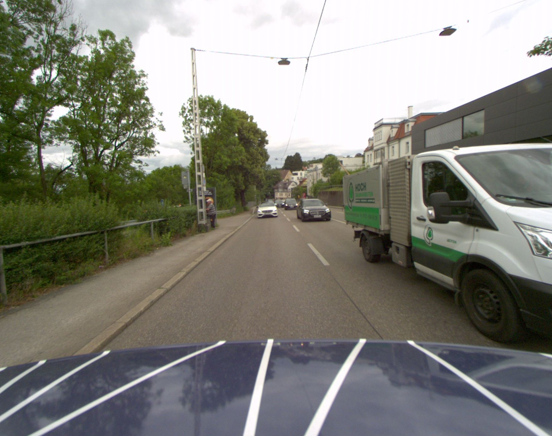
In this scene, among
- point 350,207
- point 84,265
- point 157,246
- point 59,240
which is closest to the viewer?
point 59,240

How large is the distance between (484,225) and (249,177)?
34449 millimetres

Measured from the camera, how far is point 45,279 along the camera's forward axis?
4905 millimetres

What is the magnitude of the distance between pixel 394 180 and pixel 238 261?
468cm

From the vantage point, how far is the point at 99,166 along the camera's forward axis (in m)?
21.1

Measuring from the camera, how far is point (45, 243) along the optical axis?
474 cm

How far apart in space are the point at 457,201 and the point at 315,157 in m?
40.9

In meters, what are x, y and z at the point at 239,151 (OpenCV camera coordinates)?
(-4.30, -7.79, 31.32)

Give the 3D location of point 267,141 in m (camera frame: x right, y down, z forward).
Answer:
(-1.23, -11.37, 39.93)

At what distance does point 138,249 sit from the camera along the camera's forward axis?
8.00 m

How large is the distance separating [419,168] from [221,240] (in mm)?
8563

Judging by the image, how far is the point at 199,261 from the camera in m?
7.64

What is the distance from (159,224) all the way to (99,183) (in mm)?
15332

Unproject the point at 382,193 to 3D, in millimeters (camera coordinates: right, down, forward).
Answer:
(2051, -479, 5278)

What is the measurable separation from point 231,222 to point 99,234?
1593 cm

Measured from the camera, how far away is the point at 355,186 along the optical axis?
660cm

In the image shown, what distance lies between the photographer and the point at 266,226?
17005 mm

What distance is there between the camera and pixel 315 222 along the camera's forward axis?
1774 centimetres

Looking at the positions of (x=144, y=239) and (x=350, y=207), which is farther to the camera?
(x=144, y=239)

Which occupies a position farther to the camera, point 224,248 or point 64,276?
point 224,248

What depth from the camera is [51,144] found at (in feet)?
57.4

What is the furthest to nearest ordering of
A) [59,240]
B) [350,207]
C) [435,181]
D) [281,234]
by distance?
1. [281,234]
2. [350,207]
3. [59,240]
4. [435,181]

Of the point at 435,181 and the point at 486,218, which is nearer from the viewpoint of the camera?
the point at 486,218
